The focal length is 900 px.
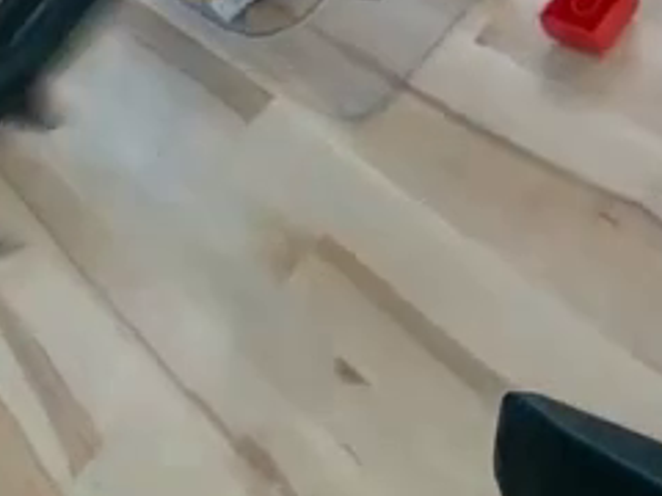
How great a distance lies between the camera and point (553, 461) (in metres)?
0.099

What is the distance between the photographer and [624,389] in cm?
42.0

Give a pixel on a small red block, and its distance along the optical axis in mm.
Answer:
[588, 9], 483 mm

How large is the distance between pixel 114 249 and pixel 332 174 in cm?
15.4

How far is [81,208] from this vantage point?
600 mm

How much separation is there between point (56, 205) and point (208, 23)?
6.41 inches

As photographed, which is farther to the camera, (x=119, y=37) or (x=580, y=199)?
(x=119, y=37)

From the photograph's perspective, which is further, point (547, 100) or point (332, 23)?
point (332, 23)

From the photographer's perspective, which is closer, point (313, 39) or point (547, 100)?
point (547, 100)

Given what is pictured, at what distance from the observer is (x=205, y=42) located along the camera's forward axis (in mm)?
609

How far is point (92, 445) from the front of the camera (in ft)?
1.706

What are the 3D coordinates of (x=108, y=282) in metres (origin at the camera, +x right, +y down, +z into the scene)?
(-0.143, 0.022, 0.564)

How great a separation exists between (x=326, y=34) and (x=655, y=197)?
8.58 inches

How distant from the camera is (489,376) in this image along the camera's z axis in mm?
445

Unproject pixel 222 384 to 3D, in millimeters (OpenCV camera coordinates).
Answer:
(-62, 77, 501)

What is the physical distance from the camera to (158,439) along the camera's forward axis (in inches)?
19.85

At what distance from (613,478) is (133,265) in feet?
1.627

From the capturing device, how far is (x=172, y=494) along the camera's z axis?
1.593 ft
